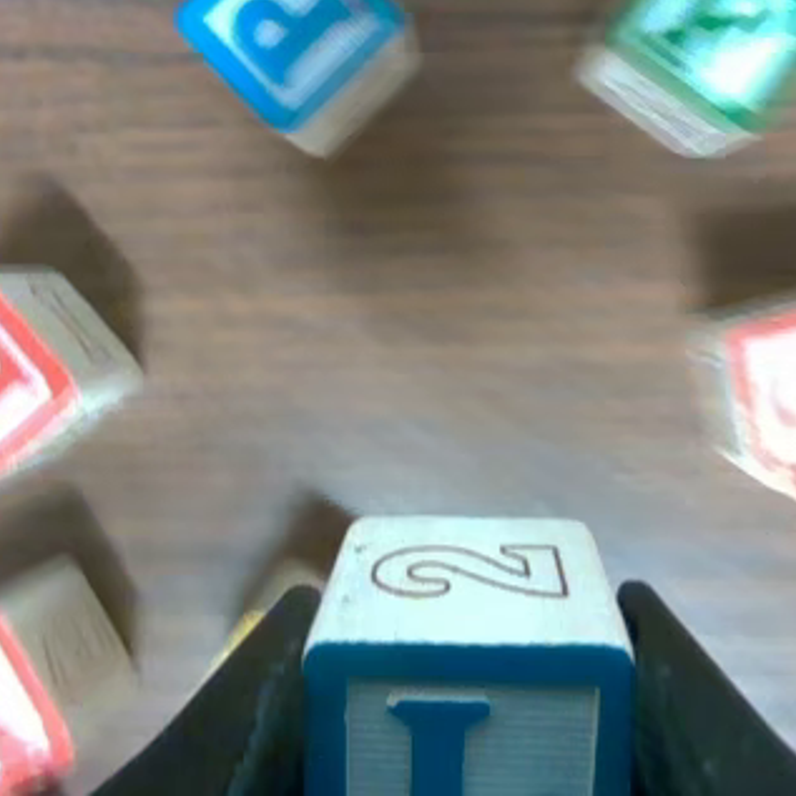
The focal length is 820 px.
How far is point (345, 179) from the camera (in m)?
0.175
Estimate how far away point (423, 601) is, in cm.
7.9
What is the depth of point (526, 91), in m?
0.173
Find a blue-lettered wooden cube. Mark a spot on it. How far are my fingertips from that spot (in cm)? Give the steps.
Where the fingertips would meet: at (442, 633), depth ≈ 9.5 cm
Blue-lettered wooden cube: at (470, 656), depth ≈ 7.2 cm
Ahead = object depth - fingertip depth = 7.2 - 9.5 = -2.3 cm
Right of the fingertips ≈ 0.3 cm
Down from the fingertips ≈ -0.6 cm
Straight-line distance = √(ahead² + right² + down²) = √((-2.3)² + 0.3² + (-0.6)²) = 2.4 cm
